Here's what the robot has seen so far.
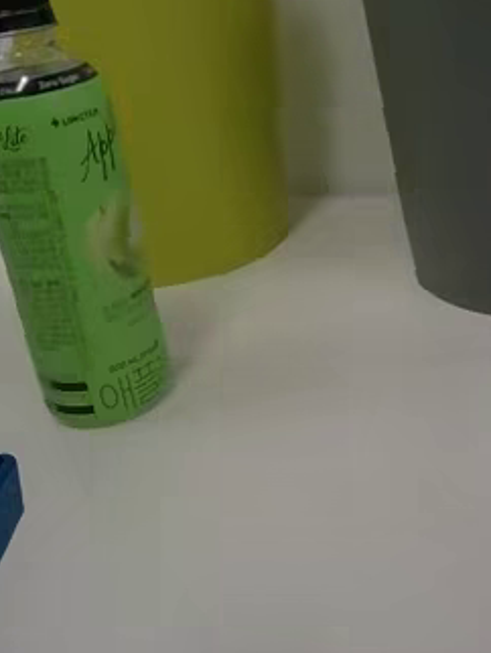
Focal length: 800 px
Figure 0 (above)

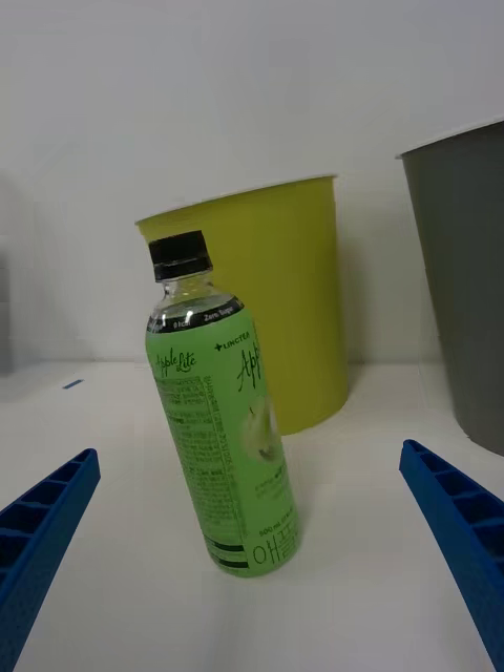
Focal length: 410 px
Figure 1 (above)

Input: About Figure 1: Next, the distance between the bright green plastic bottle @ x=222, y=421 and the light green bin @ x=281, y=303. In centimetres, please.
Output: Approx. 16.4 cm
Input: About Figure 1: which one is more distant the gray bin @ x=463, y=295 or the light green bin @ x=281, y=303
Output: The light green bin
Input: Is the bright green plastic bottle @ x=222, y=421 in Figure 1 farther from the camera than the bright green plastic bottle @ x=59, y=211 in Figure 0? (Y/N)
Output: N
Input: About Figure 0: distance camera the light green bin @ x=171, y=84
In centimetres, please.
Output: Approx. 46.9 cm
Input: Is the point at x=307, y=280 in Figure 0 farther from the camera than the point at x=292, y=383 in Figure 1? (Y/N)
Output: Y
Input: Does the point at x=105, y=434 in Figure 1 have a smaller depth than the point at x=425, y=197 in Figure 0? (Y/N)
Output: N
